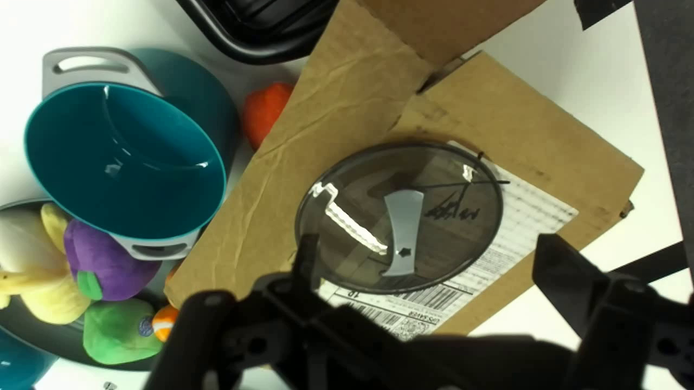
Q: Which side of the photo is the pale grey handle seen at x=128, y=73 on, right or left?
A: left
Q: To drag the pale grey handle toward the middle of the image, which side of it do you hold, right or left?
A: right
